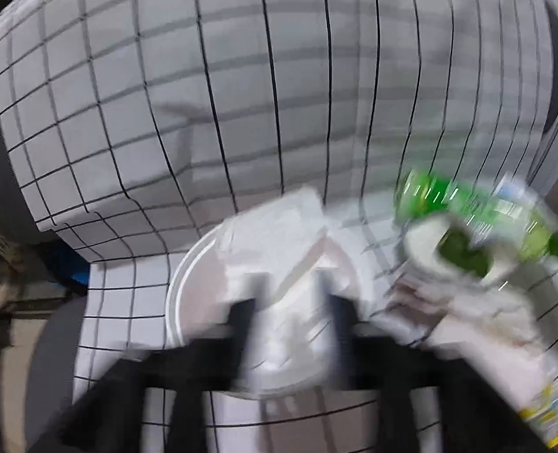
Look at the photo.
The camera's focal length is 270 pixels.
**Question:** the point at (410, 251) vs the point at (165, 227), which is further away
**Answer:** the point at (165, 227)

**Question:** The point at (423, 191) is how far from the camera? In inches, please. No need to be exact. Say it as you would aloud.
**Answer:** ten inches

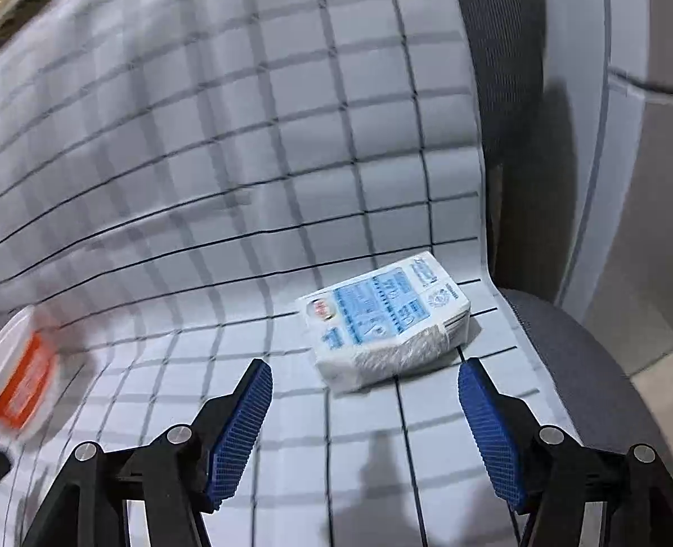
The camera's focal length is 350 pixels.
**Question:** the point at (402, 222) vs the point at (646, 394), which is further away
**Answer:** the point at (646, 394)

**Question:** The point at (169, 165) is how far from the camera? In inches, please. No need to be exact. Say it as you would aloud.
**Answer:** nine inches

